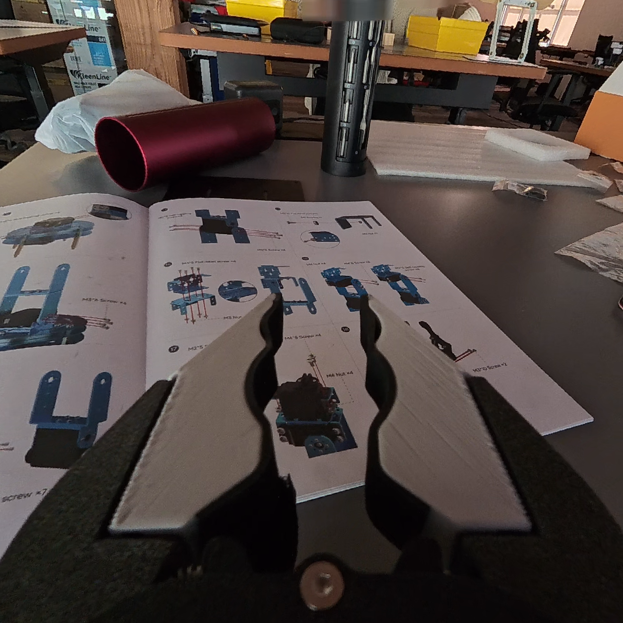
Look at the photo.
depth to the dark grey table seen at (x=590, y=447) = 174 mm
range offset the black upright cylinder seen at (x=353, y=100) behind point (x=329, y=253) = 116 mm
sensor-to-dark red tube seen at (x=186, y=138) distance = 376 mm
point-to-point distance the black upright cylinder seen at (x=353, y=100)–the dark grey table seen at (x=590, y=447) = 388 mm
